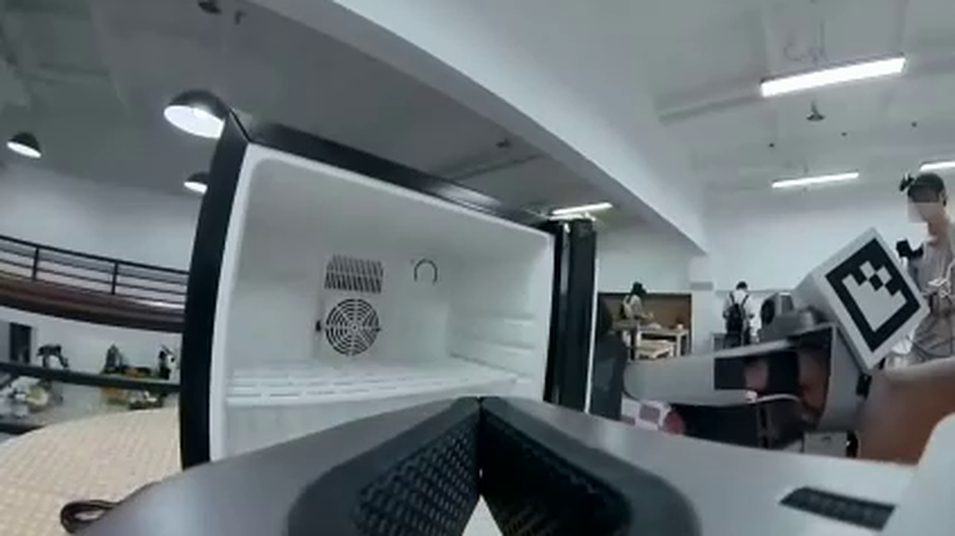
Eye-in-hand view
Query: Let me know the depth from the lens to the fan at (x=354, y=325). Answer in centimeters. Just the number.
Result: 46.1
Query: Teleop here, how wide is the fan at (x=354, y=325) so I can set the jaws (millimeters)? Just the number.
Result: 83
